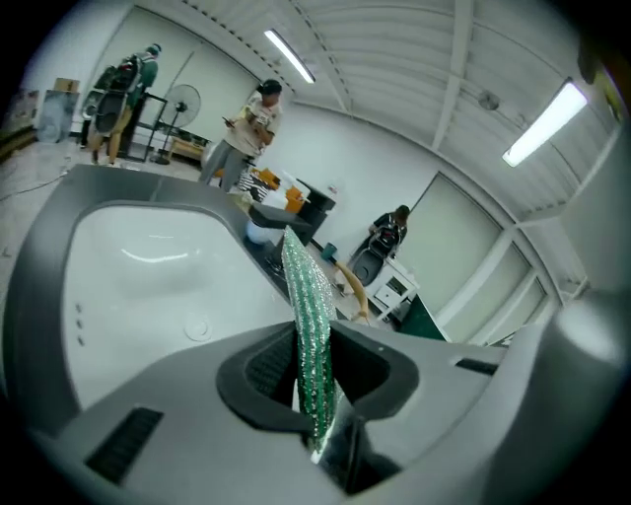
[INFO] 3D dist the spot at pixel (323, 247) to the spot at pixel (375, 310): 1.50 m
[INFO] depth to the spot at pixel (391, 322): 2.15 m
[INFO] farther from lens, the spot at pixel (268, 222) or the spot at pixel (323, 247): the spot at pixel (323, 247)
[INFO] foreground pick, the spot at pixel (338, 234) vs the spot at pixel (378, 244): the spot at pixel (378, 244)
